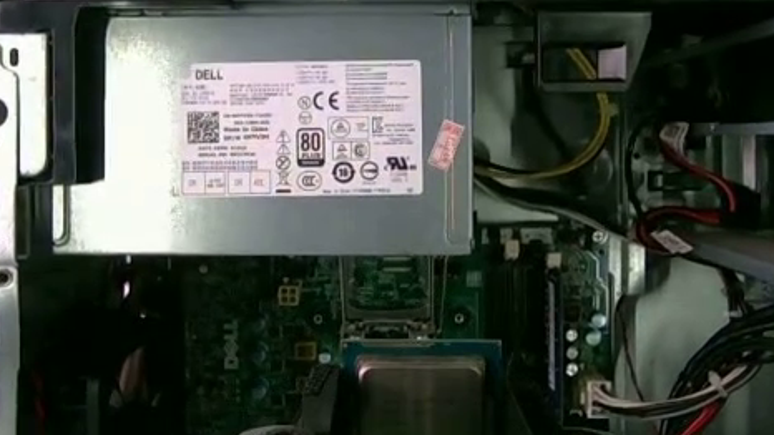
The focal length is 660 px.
gripper opening for the silver power supply box at x=304, y=130:
7.9 centimeters
the silver power supply box at x=304, y=130 distance from viewpoint:
20.9 centimeters
the silver power supply box at x=304, y=130 measured length:
11.6 centimeters
